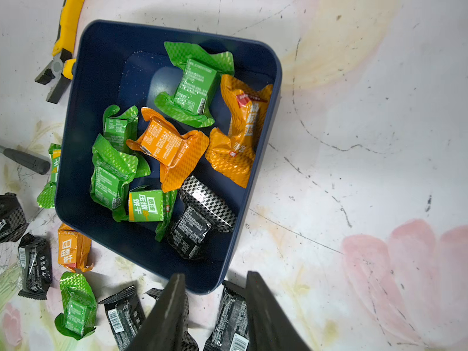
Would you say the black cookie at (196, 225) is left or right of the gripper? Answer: left
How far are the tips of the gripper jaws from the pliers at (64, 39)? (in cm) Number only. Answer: 31.6
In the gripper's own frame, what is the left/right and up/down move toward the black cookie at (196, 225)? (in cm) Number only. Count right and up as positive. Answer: (-1.8, -4.3)
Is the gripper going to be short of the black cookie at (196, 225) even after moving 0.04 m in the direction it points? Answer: Yes.
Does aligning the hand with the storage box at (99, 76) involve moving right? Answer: No.
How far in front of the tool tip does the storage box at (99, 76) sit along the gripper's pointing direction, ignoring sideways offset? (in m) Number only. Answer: 0.160
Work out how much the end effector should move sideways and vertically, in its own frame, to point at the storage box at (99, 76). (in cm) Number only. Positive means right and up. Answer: (-11.9, 8.0)
